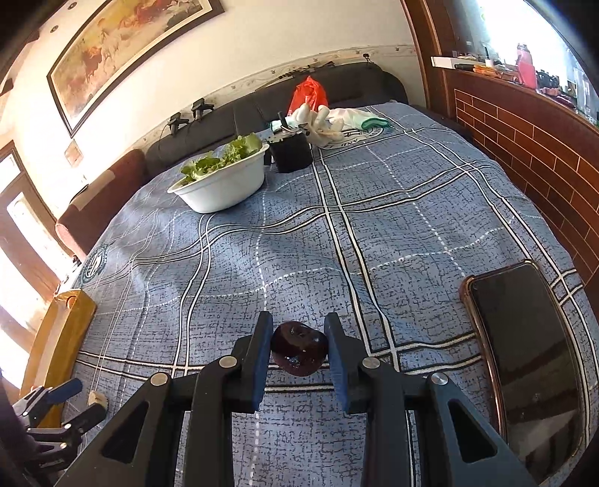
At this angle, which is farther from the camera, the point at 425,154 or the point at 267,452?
the point at 425,154

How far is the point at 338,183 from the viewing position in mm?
248

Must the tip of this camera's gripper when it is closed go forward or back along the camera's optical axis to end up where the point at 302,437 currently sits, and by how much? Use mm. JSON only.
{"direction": "back", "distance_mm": 28}

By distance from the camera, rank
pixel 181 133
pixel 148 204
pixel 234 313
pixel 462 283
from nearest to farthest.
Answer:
pixel 462 283 < pixel 234 313 < pixel 148 204 < pixel 181 133

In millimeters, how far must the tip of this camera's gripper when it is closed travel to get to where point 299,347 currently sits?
24

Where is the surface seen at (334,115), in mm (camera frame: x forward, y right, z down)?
(379, 74, -277)

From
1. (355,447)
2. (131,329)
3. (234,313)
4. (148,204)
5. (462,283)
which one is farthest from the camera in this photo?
(148,204)

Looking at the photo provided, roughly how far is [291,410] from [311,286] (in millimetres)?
88

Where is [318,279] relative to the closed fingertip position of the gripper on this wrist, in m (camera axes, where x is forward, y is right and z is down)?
(0.040, 0.016, -0.021)

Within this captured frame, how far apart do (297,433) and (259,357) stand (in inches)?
2.64

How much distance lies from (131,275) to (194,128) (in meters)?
1.42

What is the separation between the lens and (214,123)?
1.25m

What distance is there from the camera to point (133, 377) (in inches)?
6.36

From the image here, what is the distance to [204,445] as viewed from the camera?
4.1 centimetres

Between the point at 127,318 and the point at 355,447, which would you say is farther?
the point at 127,318

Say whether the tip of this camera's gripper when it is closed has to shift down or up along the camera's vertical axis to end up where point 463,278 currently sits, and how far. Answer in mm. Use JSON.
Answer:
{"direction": "up", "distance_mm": 23}

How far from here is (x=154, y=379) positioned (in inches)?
2.44

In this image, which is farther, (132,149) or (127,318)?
(132,149)

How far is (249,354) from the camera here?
0.08 m

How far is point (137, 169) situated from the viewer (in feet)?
4.75

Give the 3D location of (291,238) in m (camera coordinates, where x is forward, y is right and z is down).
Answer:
(0.213, -0.005, -0.018)

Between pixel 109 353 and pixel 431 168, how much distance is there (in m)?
0.43

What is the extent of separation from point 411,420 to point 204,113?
179.9 cm

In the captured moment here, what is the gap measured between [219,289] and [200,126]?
151.2 centimetres

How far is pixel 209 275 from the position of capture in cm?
22.3

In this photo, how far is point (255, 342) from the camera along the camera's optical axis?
91mm

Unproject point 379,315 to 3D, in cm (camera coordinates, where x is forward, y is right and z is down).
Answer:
(13.3, 5.1, 3.5)
